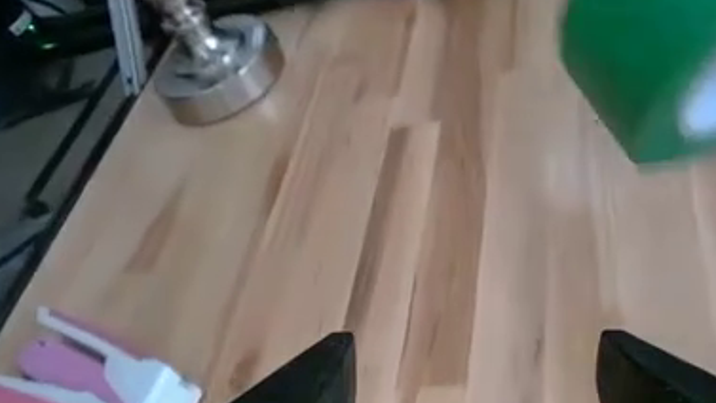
Say the depth of pixel (147, 402). I need it in cm. A rough figure will do. Don't use digits. Answer: thirty-eight centimetres
Quick sanity check: pixel (435, 280) more than 60 centimetres out from the camera? Reply YES or NO. Answer: NO
Give me the depth of pixel (392, 118). I need it in cm. A rough figure will do. Don't use digits. Answer: fifty-three centimetres
